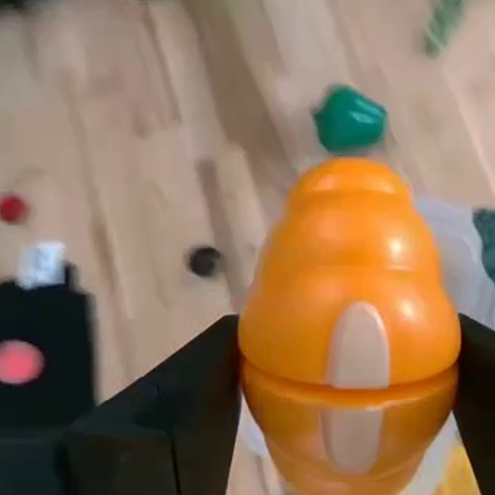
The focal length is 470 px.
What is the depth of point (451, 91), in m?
0.382
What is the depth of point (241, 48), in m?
0.416
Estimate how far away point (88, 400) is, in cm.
36.8
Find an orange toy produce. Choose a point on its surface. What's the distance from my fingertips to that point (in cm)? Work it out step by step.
Where the fingertips would meet: pixel (350, 335), depth ≈ 10.9 cm
Orange toy produce: pixel (348, 321), depth ≈ 7.9 cm
Ahead = object depth - fingertip depth = 7.9 - 10.9 = -3.0 cm
Right of the fingertips ≈ -0.3 cm
Down from the fingertips ≈ -0.7 cm
Total distance = sqrt(ahead^2 + right^2 + down^2) = sqrt((-3.0)^2 + (-0.3)^2 + (-0.7)^2) = 3.1 cm
